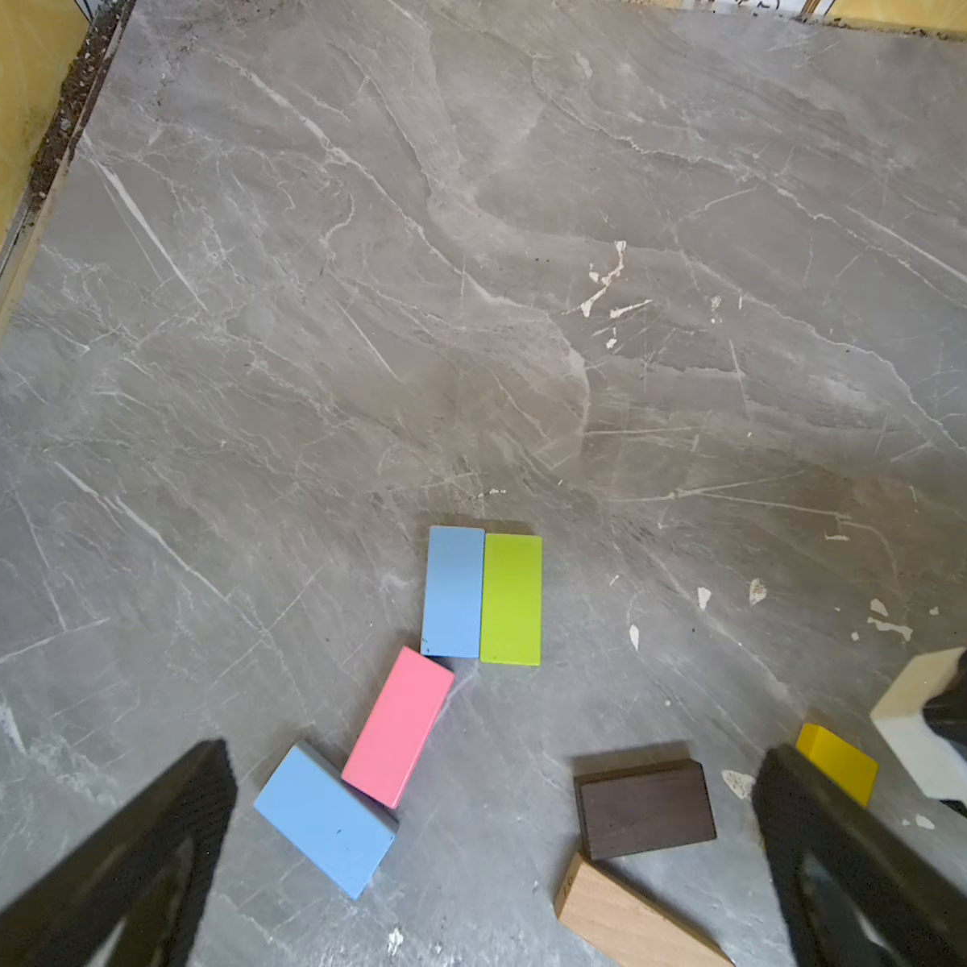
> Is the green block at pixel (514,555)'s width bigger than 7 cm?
No
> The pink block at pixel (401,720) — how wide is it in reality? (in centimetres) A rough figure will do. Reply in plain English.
Probably around 3 cm.
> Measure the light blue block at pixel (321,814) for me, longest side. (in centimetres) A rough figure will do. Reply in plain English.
Around 6 cm long.
